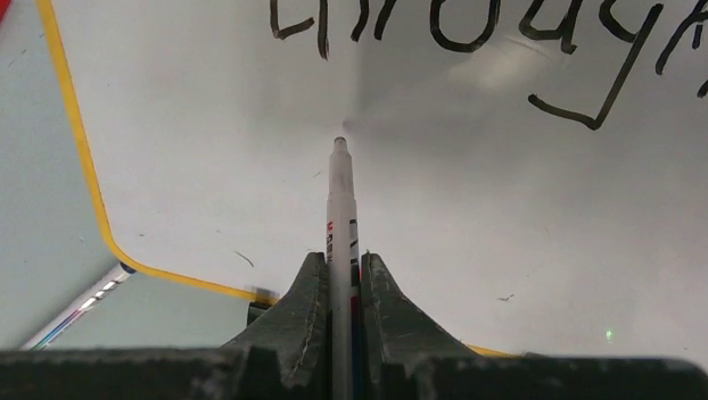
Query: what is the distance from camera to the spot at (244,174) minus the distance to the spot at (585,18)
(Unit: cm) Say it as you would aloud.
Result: six centimetres
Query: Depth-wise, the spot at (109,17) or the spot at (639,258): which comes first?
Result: the spot at (109,17)
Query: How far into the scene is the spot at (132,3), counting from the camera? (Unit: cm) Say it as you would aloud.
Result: seventeen centimetres
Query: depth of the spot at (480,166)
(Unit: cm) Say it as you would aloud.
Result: nineteen centimetres
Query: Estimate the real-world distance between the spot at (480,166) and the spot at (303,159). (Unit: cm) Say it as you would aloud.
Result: seven centimetres
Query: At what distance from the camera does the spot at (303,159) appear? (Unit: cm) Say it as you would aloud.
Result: twenty centimetres
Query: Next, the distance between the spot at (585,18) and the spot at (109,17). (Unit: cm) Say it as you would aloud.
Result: sixteen centimetres
